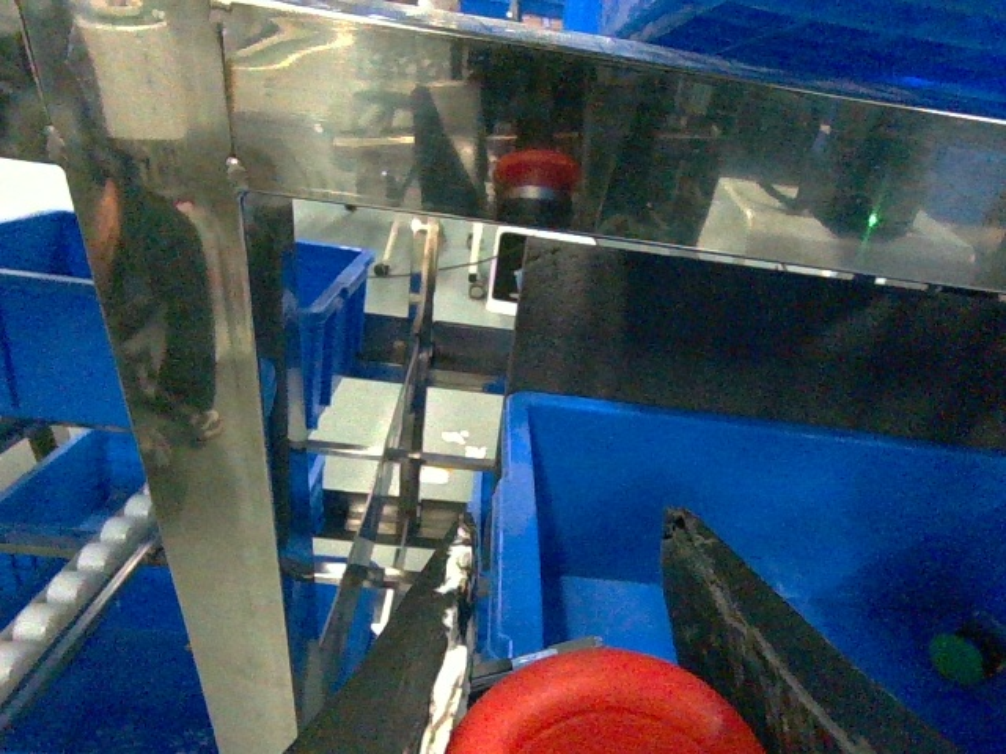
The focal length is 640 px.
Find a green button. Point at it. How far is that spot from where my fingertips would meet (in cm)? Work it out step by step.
Where the fingertips would meet: pixel (571, 534), depth ≈ 10.0 cm
Green button: pixel (954, 658), depth ≈ 49.9 cm
Ahead = object depth − fingertip depth = 49.9 − 10.0 = 39.9 cm
Right of the fingertips ≈ 33.9 cm
Down from the fingertips ≈ 19.1 cm
Distance = √(ahead² + right² + down²) = √(39.9² + 33.9² + 19.1²) = 55.7 cm
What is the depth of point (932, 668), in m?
0.512
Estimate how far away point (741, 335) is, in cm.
47.2
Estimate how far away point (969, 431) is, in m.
0.511
